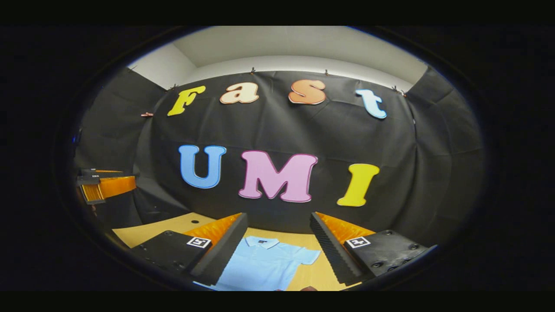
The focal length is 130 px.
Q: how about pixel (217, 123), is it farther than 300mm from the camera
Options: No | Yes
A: Yes
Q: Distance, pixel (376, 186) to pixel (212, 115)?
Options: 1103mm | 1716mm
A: 1103mm
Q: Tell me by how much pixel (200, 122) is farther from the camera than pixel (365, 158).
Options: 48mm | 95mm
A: 95mm
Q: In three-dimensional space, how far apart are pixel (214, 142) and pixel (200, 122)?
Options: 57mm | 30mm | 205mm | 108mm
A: 205mm
